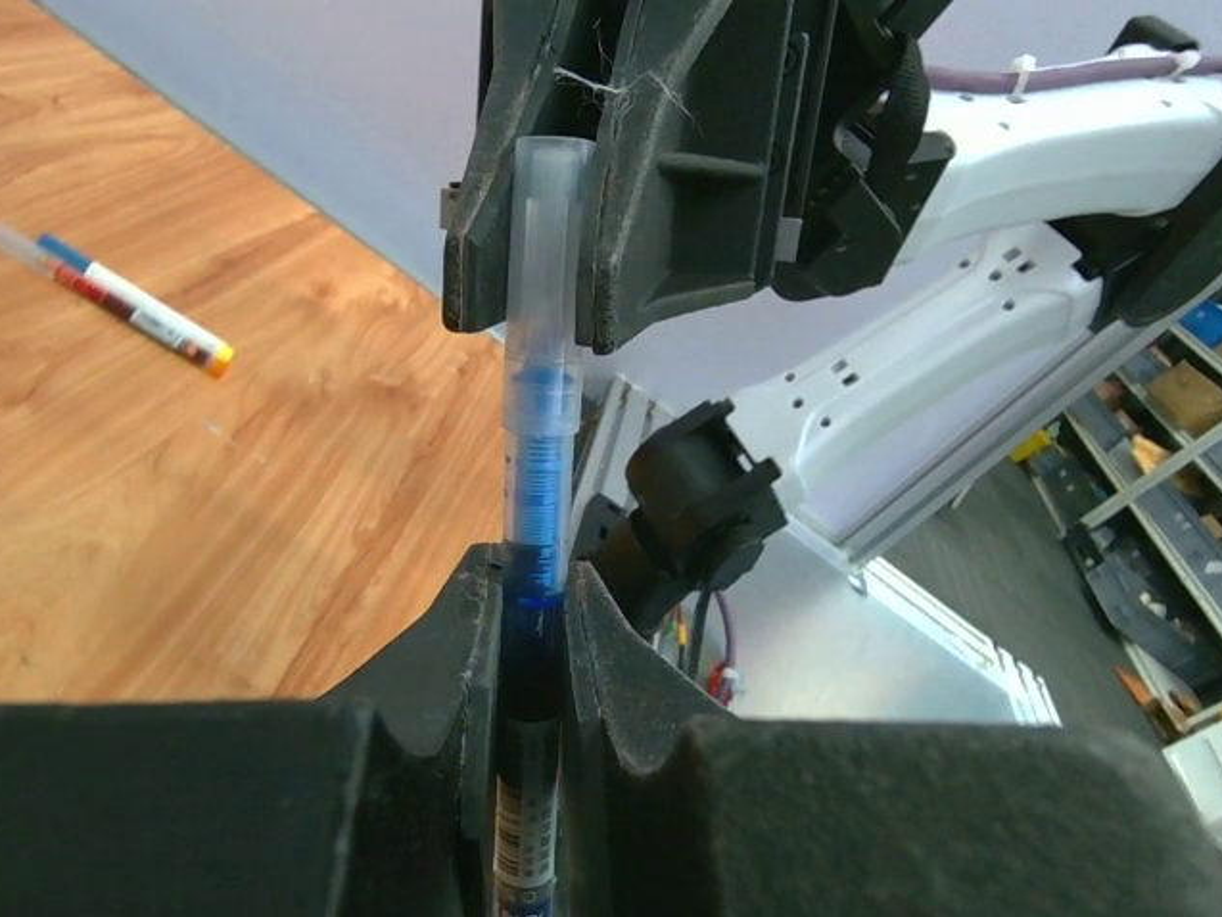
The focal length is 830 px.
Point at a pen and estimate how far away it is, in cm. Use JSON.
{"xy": [169, 327], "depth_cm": 47.5}
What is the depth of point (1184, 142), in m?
0.347
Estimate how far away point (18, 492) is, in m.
0.365
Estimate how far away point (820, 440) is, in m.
0.442
